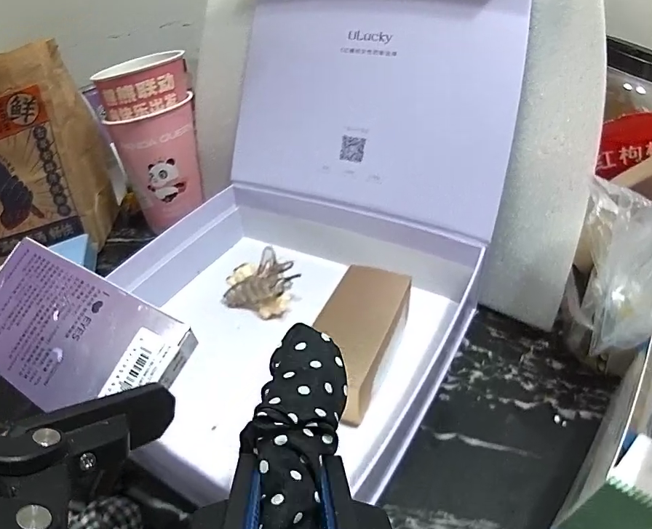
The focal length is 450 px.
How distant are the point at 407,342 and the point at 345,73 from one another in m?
0.203

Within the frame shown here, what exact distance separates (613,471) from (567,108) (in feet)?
0.693

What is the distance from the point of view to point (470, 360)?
28.9cm

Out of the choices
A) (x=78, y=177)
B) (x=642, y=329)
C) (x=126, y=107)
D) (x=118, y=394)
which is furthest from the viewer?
(x=78, y=177)

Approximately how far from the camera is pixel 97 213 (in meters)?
0.426

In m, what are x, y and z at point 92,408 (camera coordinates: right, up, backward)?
(-0.061, -0.036, -0.100)

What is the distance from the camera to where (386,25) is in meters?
0.297

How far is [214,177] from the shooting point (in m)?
0.423

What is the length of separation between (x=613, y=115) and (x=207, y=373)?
44.0 centimetres

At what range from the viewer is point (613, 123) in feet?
0.802

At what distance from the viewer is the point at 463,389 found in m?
0.269

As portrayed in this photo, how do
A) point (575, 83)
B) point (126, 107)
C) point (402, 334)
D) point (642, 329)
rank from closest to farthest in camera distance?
point (642, 329), point (575, 83), point (402, 334), point (126, 107)

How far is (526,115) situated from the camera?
0.266 meters

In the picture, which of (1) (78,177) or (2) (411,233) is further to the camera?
(1) (78,177)

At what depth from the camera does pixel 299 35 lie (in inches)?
13.02

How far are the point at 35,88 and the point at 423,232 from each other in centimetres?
34.8

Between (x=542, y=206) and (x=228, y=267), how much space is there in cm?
25.3

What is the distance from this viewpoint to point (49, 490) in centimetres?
7.1

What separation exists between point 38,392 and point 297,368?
8.7 centimetres

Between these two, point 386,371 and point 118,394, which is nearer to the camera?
point 118,394

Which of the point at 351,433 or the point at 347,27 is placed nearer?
the point at 351,433

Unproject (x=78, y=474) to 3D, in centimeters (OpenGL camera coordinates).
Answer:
(-6.0, -4.9, -8.7)

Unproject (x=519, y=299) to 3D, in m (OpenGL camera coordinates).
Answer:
(0.138, -0.020, -0.298)
